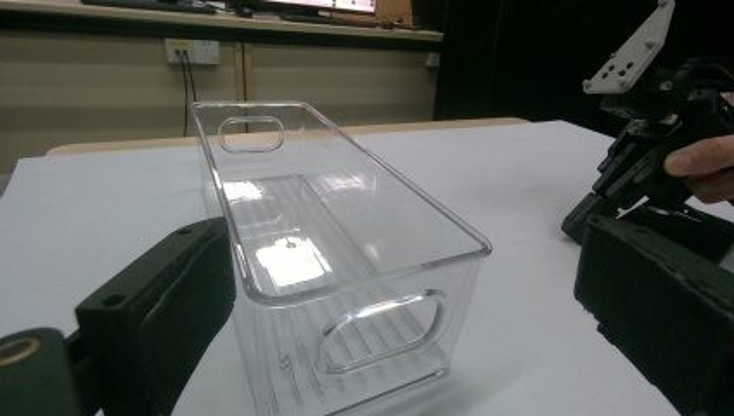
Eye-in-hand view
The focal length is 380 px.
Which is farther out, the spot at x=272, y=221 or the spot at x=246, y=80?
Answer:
I think the spot at x=246, y=80.
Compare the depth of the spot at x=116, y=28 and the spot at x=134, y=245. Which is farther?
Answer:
The spot at x=116, y=28 is farther.
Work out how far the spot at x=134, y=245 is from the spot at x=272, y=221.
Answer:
Looks like 99 mm.
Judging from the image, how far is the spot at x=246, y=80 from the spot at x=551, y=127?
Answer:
Approximately 1203 mm.
